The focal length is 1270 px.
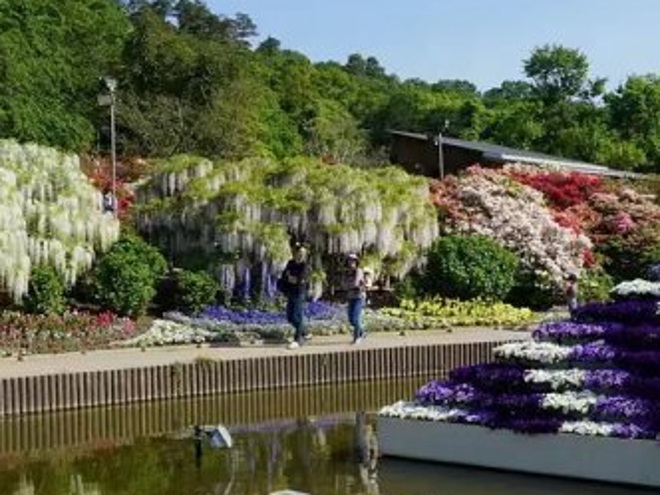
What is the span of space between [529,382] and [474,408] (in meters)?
0.60

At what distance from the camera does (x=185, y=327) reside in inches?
774

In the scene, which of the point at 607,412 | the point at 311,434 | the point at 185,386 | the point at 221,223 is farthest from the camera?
the point at 221,223

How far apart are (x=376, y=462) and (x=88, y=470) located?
2.51 m

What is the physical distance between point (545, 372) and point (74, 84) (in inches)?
1478

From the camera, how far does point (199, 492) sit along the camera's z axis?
10213mm

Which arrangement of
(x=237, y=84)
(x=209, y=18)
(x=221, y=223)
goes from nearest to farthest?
(x=221, y=223) < (x=237, y=84) < (x=209, y=18)

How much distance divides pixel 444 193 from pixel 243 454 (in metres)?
16.0

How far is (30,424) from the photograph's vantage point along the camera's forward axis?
1361 cm

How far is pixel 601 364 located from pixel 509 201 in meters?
15.7

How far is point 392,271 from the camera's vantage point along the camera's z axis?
77.0 feet

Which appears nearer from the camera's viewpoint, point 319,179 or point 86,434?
point 86,434

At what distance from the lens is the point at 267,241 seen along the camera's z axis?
70.3ft

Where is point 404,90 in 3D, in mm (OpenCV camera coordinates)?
(4382, -9182, 74199)

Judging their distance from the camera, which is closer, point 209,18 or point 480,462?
point 480,462

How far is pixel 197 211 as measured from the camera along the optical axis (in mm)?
22160

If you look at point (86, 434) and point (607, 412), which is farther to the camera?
point (86, 434)

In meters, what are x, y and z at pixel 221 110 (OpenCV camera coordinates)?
(-3.26, -4.18, 39.36)

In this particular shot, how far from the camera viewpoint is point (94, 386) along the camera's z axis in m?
14.6

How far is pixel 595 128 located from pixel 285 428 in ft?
137

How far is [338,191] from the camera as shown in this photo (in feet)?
75.0

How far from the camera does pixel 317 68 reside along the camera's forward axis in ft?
244

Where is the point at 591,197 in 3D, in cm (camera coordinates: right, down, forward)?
(618, -118, 2957)
